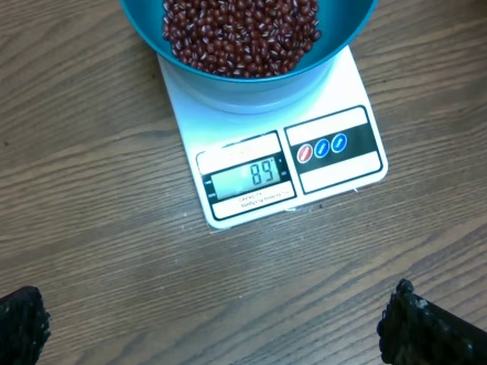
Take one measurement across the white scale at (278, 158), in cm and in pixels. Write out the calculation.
True size ≈ 15.1 cm
Edge pixels: (184, 145), (365, 90)
Apparent size = √((365 − 184)² + (145 − 90)²) = 189 px
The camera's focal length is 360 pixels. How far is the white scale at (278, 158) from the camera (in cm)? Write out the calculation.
Depth = focal length × true size / apparent size = 360 × 15.1 / 189 = 28.8 cm
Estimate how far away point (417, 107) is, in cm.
30.6
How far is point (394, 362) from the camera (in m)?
0.095
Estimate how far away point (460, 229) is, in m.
0.292
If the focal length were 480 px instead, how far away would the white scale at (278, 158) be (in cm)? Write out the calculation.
Depth = focal length × true size / apparent size = 480 × 15.1 / 189 = 38.3 cm
